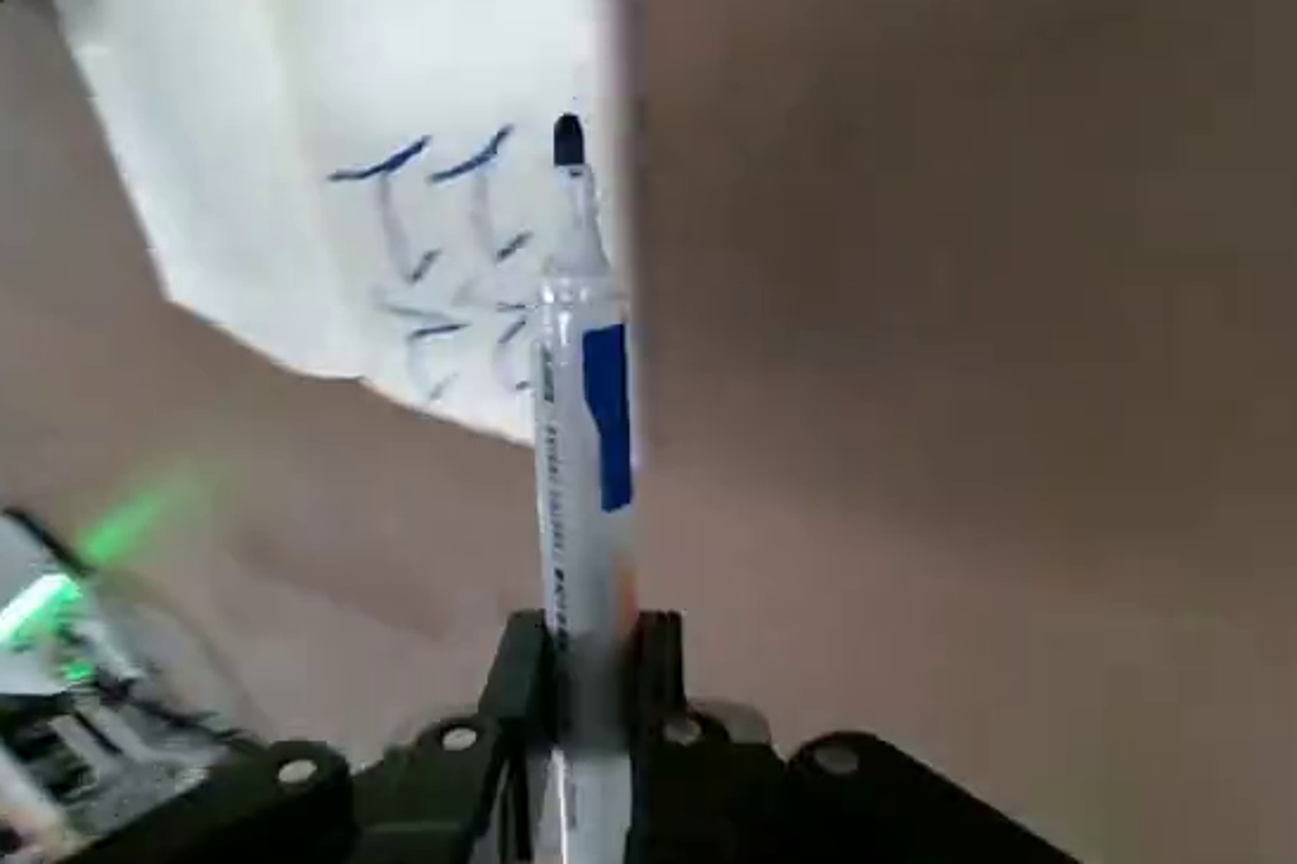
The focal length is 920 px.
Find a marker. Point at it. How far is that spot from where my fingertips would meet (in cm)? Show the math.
Where the fingertips would meet: at (601, 649), depth ≈ 15.6 cm
Marker: at (583, 448), depth ≈ 13.0 cm
Forward = object depth - fingertip depth = 13.0 - 15.6 = -2.6 cm
Right of the fingertips ≈ -0.1 cm
Down from the fingertips ≈ -3.8 cm
Straight-line distance = sqrt(forward^2 + right^2 + down^2) = sqrt((-2.6)^2 + (-0.1)^2 + (-3.8)^2) = 4.6 cm
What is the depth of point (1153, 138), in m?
0.216
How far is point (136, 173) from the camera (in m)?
0.437
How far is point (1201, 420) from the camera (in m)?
0.247
